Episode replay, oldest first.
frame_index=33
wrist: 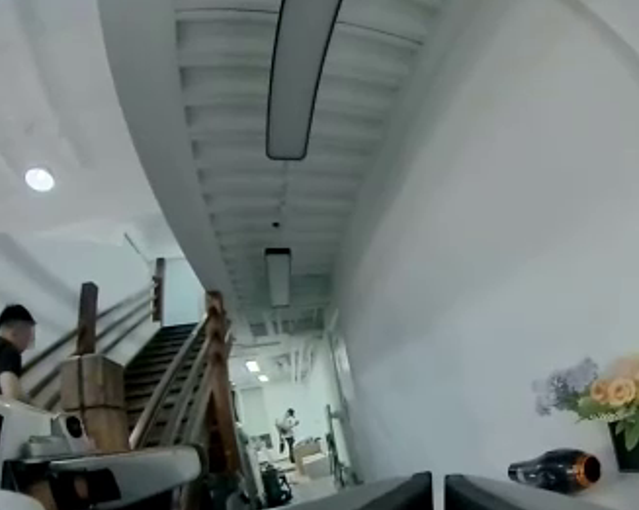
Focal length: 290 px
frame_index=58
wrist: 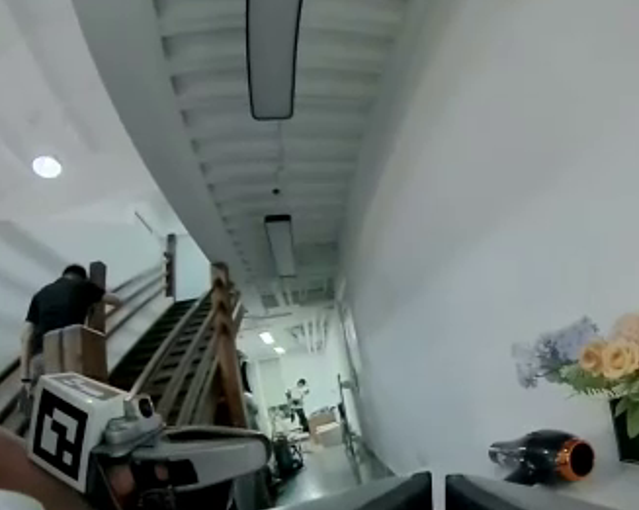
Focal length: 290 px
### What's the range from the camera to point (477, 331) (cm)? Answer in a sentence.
The camera sees point (477, 331) at a depth of 84 centimetres.

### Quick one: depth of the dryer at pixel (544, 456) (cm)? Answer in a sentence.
Measured from the camera, the dryer at pixel (544, 456) is 26 centimetres away.

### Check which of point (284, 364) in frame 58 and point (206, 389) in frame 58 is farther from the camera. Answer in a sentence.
Comparing point (284, 364) in frame 58 with point (206, 389) in frame 58, the object at greater depth is point (284, 364) in frame 58.

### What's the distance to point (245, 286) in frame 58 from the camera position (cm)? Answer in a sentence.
The estimated depth of point (245, 286) in frame 58 from the camera is 448 centimetres.

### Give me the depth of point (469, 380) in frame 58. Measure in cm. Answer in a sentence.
The camera depth at point (469, 380) in frame 58 is 89 centimetres.

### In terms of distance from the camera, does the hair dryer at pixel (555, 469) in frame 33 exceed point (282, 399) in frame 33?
no

